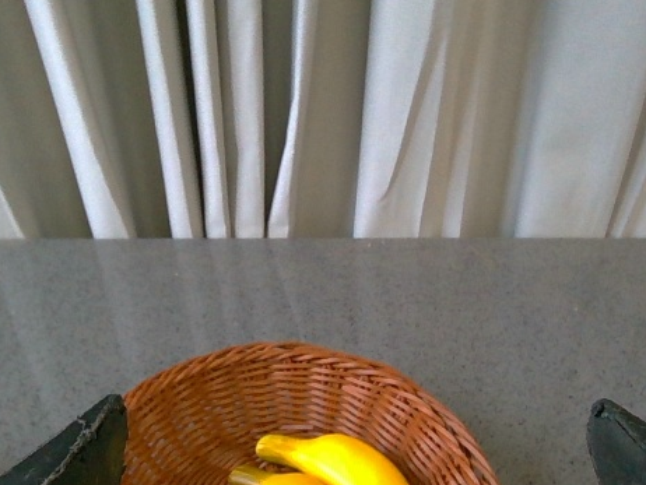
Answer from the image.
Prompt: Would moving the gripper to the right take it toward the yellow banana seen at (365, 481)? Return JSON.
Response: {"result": true}

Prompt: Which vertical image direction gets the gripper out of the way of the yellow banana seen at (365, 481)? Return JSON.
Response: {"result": "up"}

